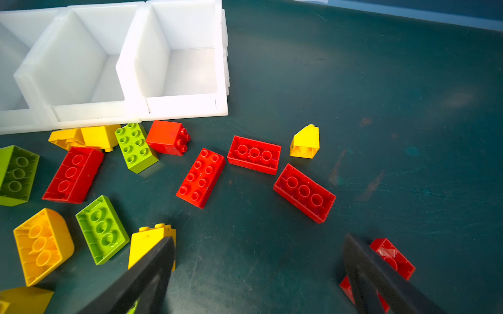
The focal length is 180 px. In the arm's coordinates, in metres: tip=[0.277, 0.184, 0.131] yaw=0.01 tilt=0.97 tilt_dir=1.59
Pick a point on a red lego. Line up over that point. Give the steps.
Red lego: pixel (302, 192)
Going straight down, the gripper lands at: (253, 248)
Offset right in the picture ≈ 0.060 m
Offset up in the picture ≈ 0.053 m
Picture right, in the arm's axes = (cos(yaw), sin(yaw)) = (cos(0.01), sin(0.01)) = (1.000, 0.010)
Picture up, in the arm's axes = (-sin(yaw), cos(yaw)) = (-0.010, 1.000)
Move = offset right × picture right + offset up × picture up = 0.060 × (1.000, 0.010) + 0.053 × (-0.010, 1.000) = (0.059, 0.054) m
New position = tip + move = (0.277, 0.184) + (0.059, 0.054) = (0.336, 0.238) m
Length of the move = √(0.059² + 0.054²) = 0.080 m
Already lined up (within 0.02 m)? 0.080 ≥ 0.02, so no
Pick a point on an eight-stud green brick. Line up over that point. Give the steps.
Eight-stud green brick: pixel (140, 156)
Going straight down, the gripper lands at: (253, 248)
Offset right in the picture ≈ -0.146 m
Offset up in the picture ≈ 0.100 m
Picture right, in the arm's axes = (cos(yaw), sin(yaw)) = (cos(0.01), sin(0.01)) = (1.000, 0.010)
Picture up, in the arm's axes = (-sin(yaw), cos(yaw)) = (-0.010, 1.000)
Move = offset right × picture right + offset up × picture up = -0.146 × (1.000, 0.010) + 0.100 × (-0.010, 1.000) = (-0.147, 0.099) m
New position = tip + move = (0.277, 0.184) + (-0.147, 0.099) = (0.130, 0.283) m
Length of the move = √((-0.147)² + 0.099²) = 0.177 m
Already lined up (within 0.02 m)? 0.177 ≥ 0.02, so no
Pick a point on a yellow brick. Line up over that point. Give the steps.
Yellow brick: pixel (147, 238)
Going straight down, the gripper lands at: (253, 248)
Offset right in the picture ≈ -0.106 m
Offset up in the picture ≈ 0.009 m
Picture right, in the arm's axes = (cos(yaw), sin(yaw)) = (cos(0.01), sin(0.01)) = (1.000, 0.010)
Picture up, in the arm's axes = (-sin(yaw), cos(yaw)) = (-0.010, 1.000)
Move = offset right × picture right + offset up × picture up = -0.106 × (1.000, 0.010) + 0.009 × (-0.010, 1.000) = (-0.106, 0.008) m
New position = tip + move = (0.277, 0.184) + (-0.106, 0.008) = (0.171, 0.192) m
Length of the move = √((-0.106)² + 0.008²) = 0.106 m
Already lined up (within 0.02 m)? 0.106 ≥ 0.02, so no
